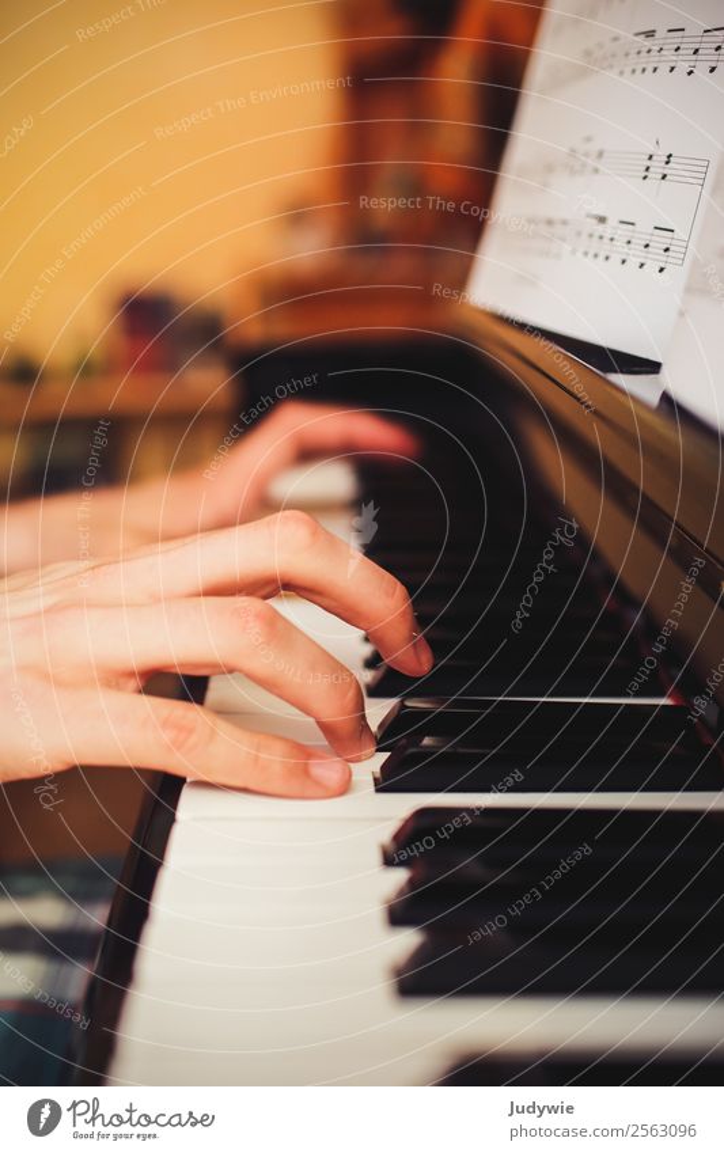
[request] Say the depth of the black piano key at (x=545, y=770).
[reply] 35.5 cm
[request] Need depth of the spot at (x=79, y=27) from the camera.
[reply] 40.5 cm
[request] what's the real distance the black piano key at (x=545, y=770) to the spot at (x=546, y=935)
[reply] 4.1 cm
[request] I want to know how far the spot at (x=235, y=814) is from the camera.
[reply] 34.2 cm
